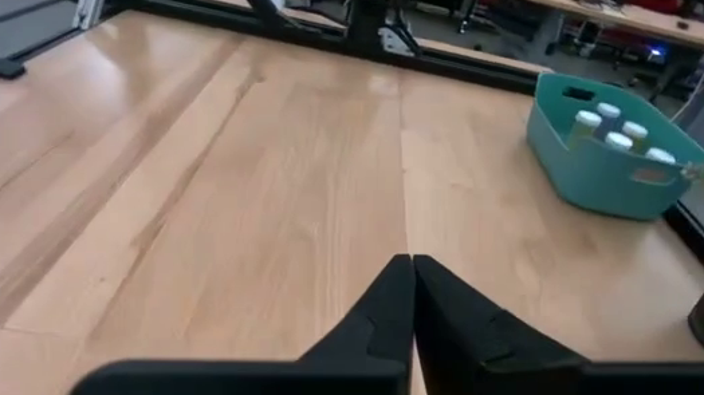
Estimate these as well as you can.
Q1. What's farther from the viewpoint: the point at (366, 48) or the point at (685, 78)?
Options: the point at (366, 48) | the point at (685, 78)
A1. the point at (685, 78)

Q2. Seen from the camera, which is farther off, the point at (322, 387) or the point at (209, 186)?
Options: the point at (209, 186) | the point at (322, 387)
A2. the point at (209, 186)

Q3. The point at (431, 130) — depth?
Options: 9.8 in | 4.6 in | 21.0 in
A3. 21.0 in

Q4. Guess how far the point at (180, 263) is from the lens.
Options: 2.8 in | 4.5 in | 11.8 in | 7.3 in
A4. 11.8 in

